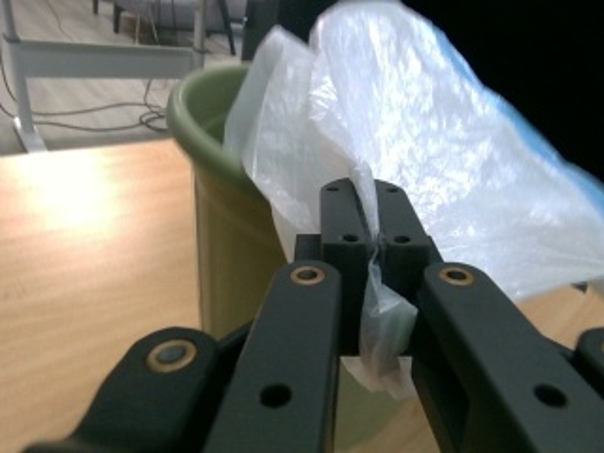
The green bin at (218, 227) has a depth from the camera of 19 cm.
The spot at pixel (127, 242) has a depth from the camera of 41 cm.
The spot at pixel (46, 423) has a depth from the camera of 26 cm.
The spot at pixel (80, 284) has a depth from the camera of 36 cm.
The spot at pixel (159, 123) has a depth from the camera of 214 cm.
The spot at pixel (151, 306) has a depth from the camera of 35 cm.
